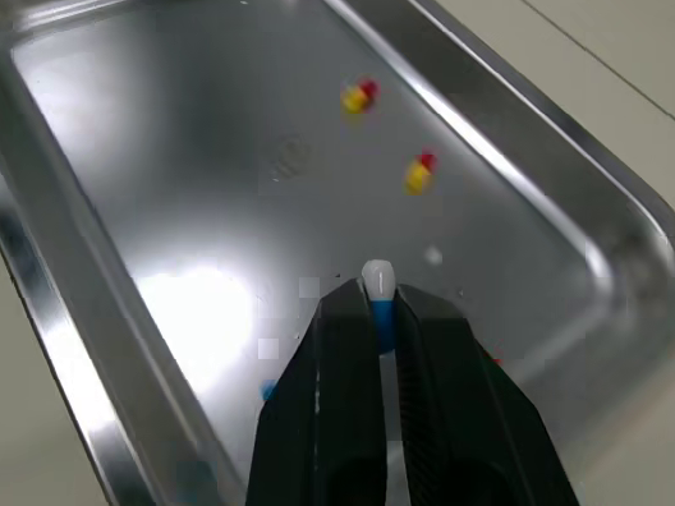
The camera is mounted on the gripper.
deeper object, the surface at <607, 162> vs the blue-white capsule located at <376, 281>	The surface at <607, 162>.
